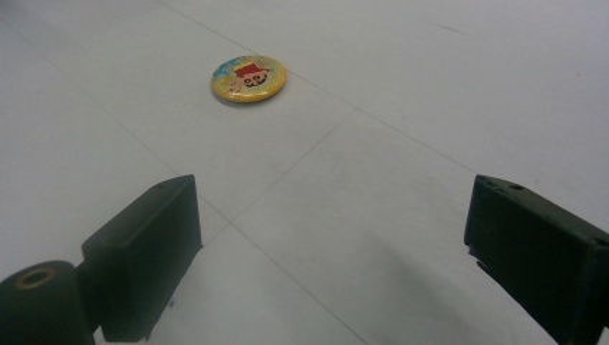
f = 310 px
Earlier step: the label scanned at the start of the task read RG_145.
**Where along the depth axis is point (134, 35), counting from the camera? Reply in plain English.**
Somewhere near 8.7 inches.

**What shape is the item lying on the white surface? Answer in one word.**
Round

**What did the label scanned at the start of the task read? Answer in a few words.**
It read RG_145.

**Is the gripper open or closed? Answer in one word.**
Open

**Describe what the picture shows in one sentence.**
A small yellow badge with a cartoon face in a red hat lies on a white surface marked with thin lines, with two dark gripper fingers in the foreground.

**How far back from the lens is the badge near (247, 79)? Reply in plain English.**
About 7.0 inches from the camera.

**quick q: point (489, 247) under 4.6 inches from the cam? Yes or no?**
Yes

